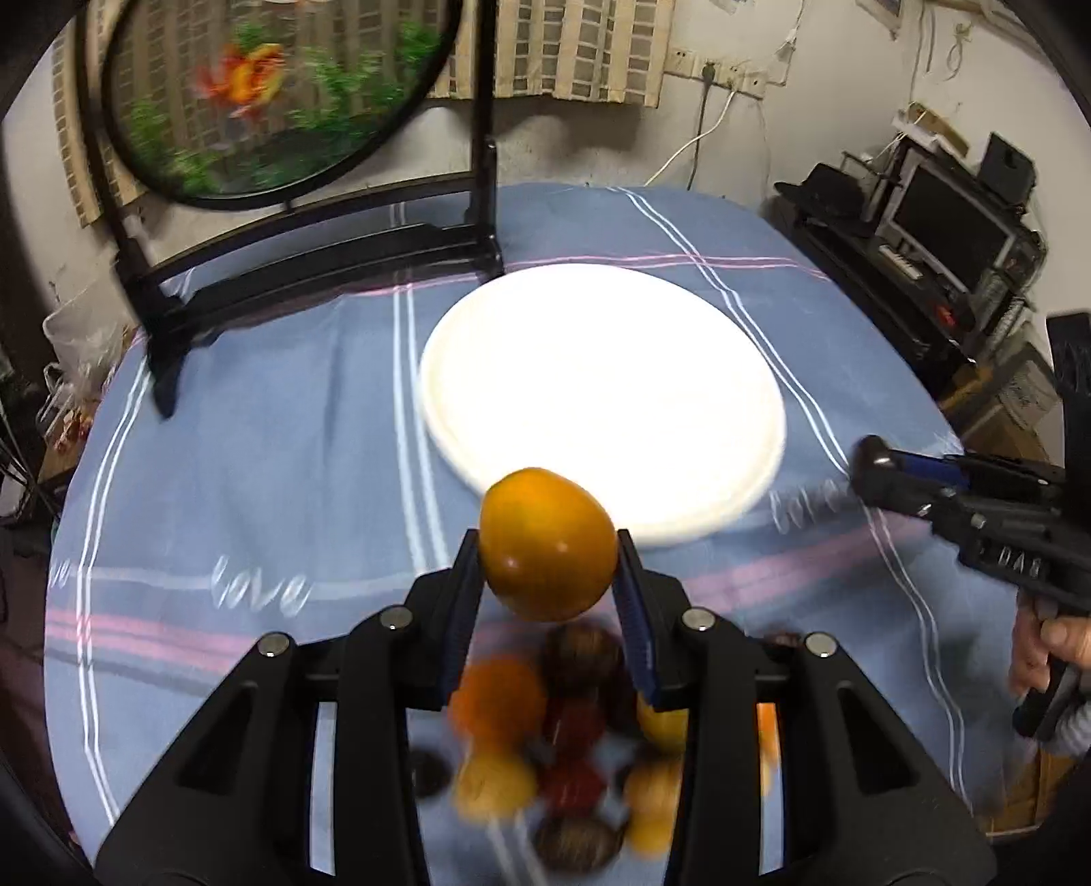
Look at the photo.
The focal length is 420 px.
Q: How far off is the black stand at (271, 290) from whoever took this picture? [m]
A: approx. 0.311 m
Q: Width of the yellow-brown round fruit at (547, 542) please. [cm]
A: approx. 3.6 cm
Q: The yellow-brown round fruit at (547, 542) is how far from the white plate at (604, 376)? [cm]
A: approx. 22.8 cm
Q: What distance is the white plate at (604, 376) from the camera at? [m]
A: approx. 0.311 m
